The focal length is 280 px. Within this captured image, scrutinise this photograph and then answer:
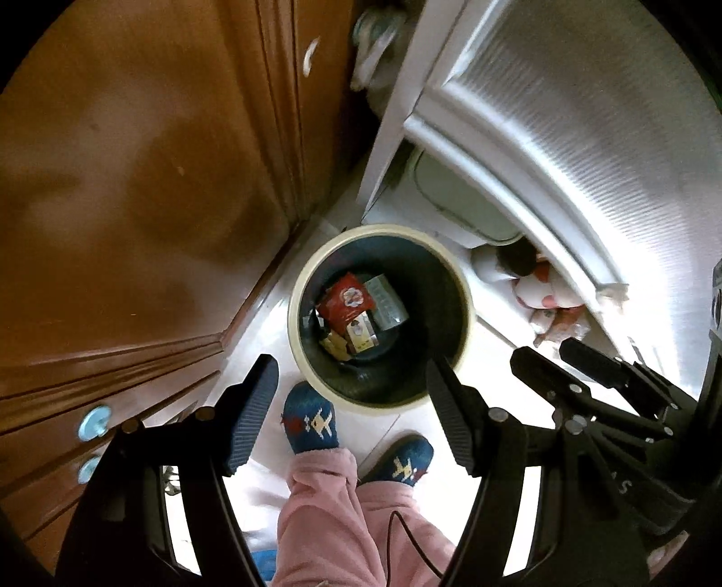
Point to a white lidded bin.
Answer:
(460, 199)

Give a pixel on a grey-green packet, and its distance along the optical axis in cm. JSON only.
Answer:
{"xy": [384, 300], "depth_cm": 54.0}

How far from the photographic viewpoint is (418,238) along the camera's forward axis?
1.150 ft

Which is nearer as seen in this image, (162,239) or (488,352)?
(162,239)

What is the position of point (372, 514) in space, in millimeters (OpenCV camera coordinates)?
(31, 461, 417)

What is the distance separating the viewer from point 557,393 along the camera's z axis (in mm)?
104

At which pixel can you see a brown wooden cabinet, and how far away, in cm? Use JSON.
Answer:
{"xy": [136, 181], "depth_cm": 9.0}

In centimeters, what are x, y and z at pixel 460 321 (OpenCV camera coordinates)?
(15.1, 5.2, 38.4)

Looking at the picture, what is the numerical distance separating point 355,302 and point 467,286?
0.785 ft

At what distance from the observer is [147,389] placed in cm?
20.9

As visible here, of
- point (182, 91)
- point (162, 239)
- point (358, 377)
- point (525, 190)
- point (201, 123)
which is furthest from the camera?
point (358, 377)

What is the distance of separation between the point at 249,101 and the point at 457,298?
0.348 m

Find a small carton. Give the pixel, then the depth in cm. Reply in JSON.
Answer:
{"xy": [362, 335], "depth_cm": 53.7}

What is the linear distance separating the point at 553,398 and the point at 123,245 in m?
0.231

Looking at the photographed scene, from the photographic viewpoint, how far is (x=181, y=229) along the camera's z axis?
0.495 ft

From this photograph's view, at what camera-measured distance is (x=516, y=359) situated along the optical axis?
5.76 inches

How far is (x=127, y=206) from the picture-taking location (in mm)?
94

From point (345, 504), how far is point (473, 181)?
1.624 ft

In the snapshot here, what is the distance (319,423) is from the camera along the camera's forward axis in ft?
1.619

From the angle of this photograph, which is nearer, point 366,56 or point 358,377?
point 366,56

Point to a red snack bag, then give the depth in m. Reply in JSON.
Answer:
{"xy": [346, 301], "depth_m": 0.532}

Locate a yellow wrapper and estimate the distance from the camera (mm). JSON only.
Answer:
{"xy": [335, 347], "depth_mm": 535}

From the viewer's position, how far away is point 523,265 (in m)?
0.390
